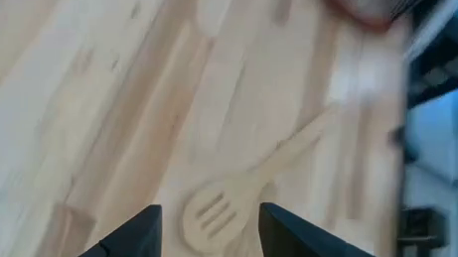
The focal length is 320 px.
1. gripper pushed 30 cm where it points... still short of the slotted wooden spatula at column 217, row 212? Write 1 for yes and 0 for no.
0
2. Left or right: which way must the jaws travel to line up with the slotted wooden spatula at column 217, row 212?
right
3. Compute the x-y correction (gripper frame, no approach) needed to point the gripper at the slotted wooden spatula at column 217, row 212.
right 2.3 cm and down 11.0 cm
